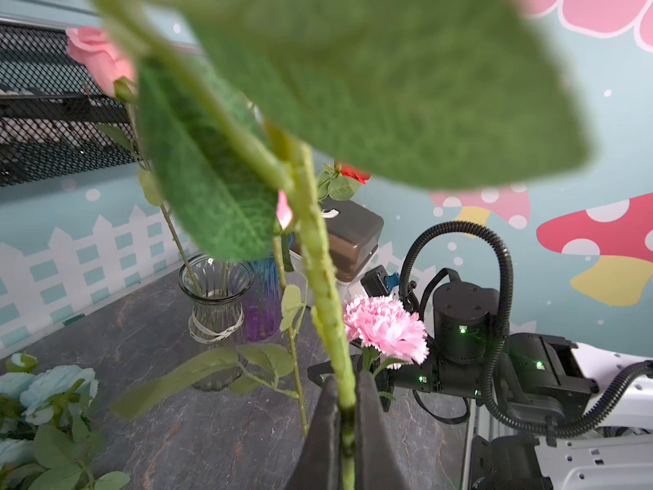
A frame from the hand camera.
- distance from camera to the surface at 276,447: 44.8 centimeters
- the surface at 135,310 distance to camera: 57.9 centimeters
- the surface at 125,301 distance to camera: 59.0 centimeters
- closest to lens, the surface at 414,437 or the surface at 87,123: The surface at 87,123
- the surface at 101,333 range from camera: 52.9 centimeters
- the surface at 29,438 camera range: 37.5 centimeters
- the surface at 276,447–the surface at 87,123 distance: 48.6 centimeters
